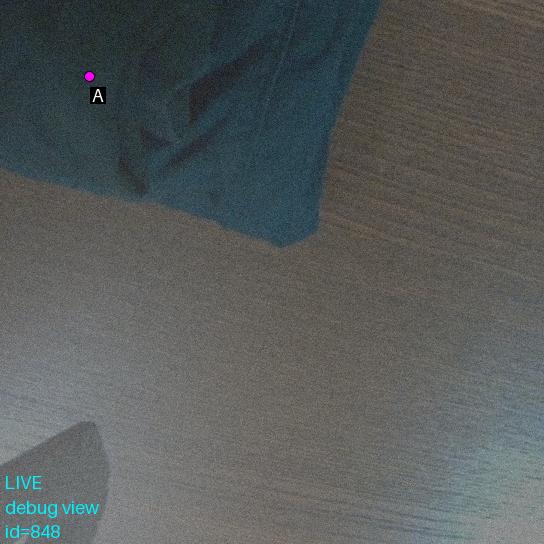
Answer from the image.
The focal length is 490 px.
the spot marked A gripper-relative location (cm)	left 7.7 / up 6.1 / forward 8.7
